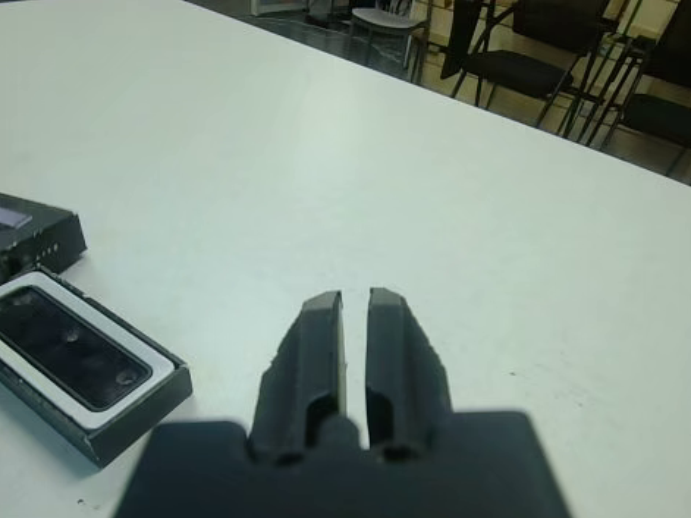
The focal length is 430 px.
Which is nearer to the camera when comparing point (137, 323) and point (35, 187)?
point (137, 323)

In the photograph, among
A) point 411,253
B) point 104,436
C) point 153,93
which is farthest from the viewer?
point 153,93

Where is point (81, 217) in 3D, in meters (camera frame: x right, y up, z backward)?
(-0.176, 0.027, -0.299)

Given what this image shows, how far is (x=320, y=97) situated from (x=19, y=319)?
41.6cm

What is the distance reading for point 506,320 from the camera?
0.906 feet

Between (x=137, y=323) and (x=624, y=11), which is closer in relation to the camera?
(x=137, y=323)

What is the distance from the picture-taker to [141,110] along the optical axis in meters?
0.44

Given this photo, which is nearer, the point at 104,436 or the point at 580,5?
the point at 104,436

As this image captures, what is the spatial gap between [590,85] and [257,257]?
2.55 meters

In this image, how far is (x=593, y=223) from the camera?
0.39 meters

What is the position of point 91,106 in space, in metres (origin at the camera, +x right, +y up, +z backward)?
(-0.239, 0.142, -0.435)

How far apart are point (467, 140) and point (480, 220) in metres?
0.17

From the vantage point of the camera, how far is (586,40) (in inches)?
84.16

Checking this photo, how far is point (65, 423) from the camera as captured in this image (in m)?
0.17

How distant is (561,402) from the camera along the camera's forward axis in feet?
0.75

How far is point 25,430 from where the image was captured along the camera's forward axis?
177 mm

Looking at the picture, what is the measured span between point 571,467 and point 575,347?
0.289 ft

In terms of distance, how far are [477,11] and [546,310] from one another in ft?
7.01

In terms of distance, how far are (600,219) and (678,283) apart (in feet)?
0.29

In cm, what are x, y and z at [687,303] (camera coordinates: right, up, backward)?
(25.6, -3.2, -31.9)

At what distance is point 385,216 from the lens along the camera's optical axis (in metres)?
0.35

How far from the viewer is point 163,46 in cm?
60.1

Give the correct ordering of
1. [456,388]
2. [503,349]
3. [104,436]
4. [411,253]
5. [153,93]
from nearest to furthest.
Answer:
[104,436] → [456,388] → [503,349] → [411,253] → [153,93]
